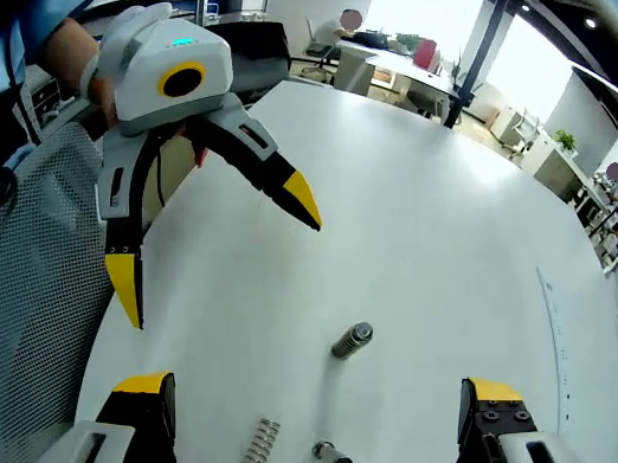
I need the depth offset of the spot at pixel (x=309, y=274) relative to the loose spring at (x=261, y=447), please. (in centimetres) 10.6 cm.
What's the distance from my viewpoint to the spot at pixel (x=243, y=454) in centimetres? Estimated at 12.4 cm.
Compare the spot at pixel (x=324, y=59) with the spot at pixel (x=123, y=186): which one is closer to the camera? the spot at pixel (x=123, y=186)
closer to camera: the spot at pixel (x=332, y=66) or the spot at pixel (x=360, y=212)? Should be the spot at pixel (x=360, y=212).
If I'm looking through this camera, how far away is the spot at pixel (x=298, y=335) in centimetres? 19.3 cm from the camera.
